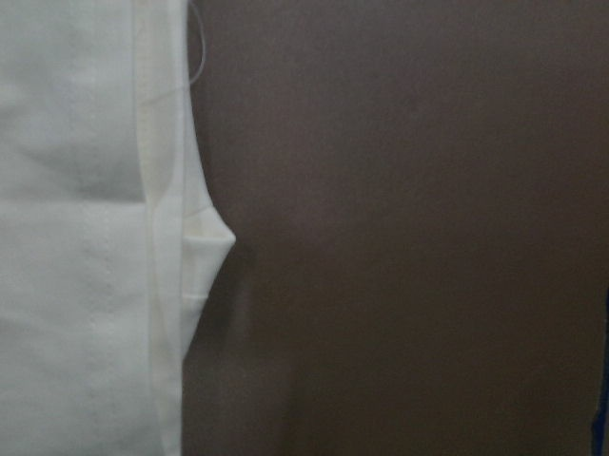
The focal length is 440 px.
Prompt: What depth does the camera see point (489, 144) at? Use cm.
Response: 19.6cm

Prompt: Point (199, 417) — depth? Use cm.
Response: 16.4cm

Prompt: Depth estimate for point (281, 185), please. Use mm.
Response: 168mm

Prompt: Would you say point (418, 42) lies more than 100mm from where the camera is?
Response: Yes

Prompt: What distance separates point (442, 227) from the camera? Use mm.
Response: 191mm

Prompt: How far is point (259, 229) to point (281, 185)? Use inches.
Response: 0.7in

